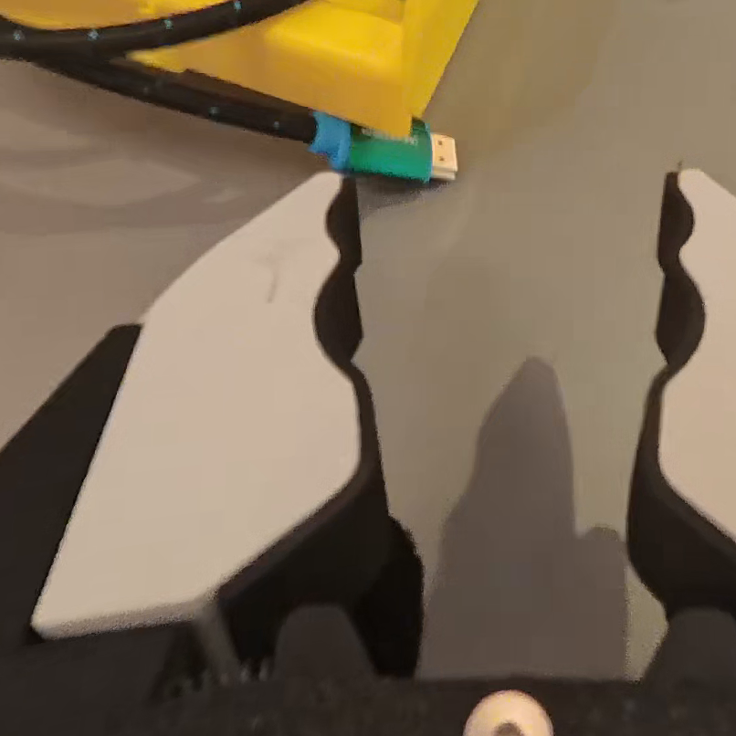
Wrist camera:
> Could you estimate how far the spot at (528, 54) is from the camera? No need to be exact.
about 22 cm
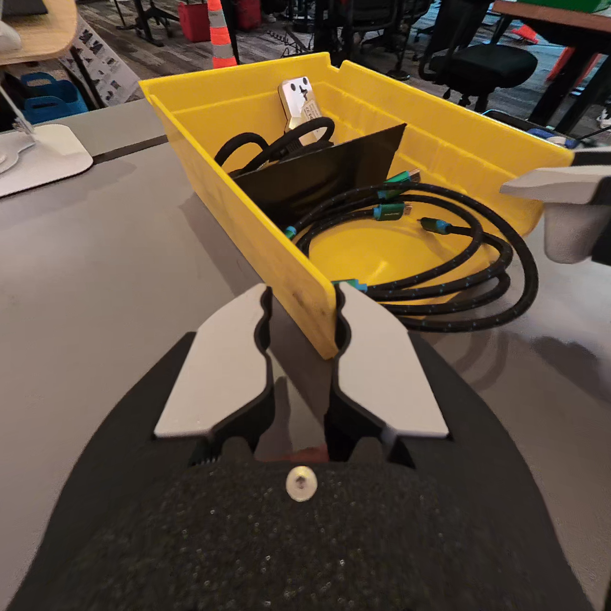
> Could you estimate how far the yellow bin at pixel (463, 149) is from the camera? No need to be exact.
about 22 cm
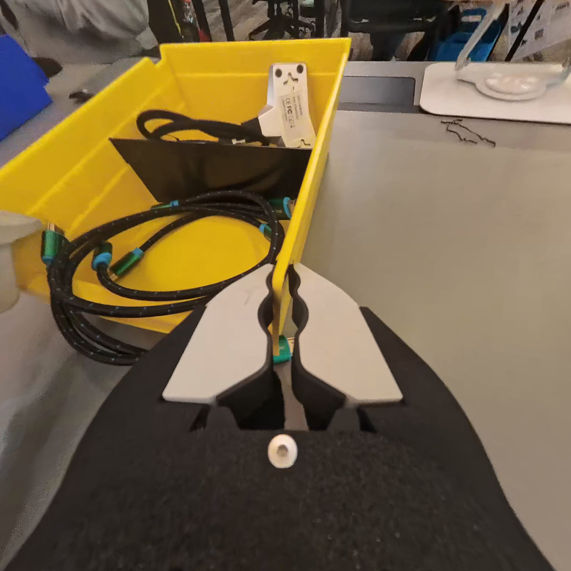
> Could you estimate how far the spot at (235, 34) is from the camera? No need to be exact.
about 269 cm
